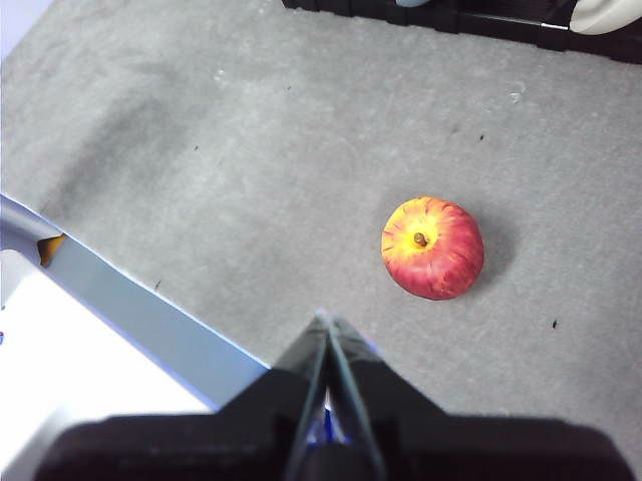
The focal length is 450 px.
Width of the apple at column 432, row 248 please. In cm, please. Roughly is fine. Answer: Side to side, the width of the apple at column 432, row 248 is about 7 centimeters.
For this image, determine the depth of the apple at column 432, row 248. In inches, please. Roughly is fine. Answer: Looking through the camera, the apple at column 432, row 248 is about 12 inches away.
